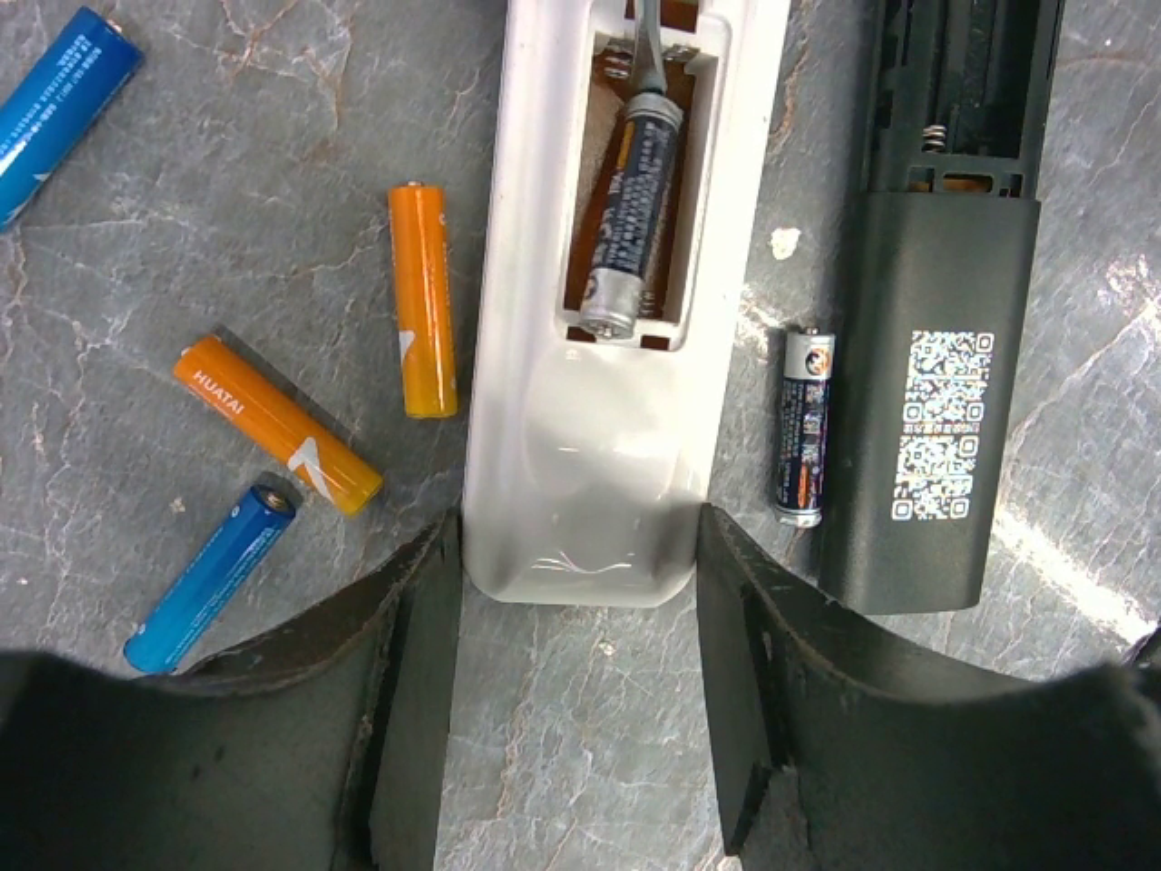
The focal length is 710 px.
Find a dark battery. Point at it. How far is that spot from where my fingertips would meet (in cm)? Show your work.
Where the fingertips would meet: at (580, 530), depth: about 14.9 cm
Dark battery: at (808, 349), depth: about 14.7 cm
Ahead = object depth - fingertip depth = 14.7 - 14.9 = -0.2 cm
Right of the fingertips: about 4.7 cm
Down from the fingertips: about -3.8 cm
Straight-line distance = sqrt(ahead^2 + right^2 + down^2) = sqrt((-0.2)^2 + 4.7^2 + (-3.8)^2) = 6.0 cm
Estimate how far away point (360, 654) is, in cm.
7.8
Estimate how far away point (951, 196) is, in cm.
13.8
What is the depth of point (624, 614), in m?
0.16
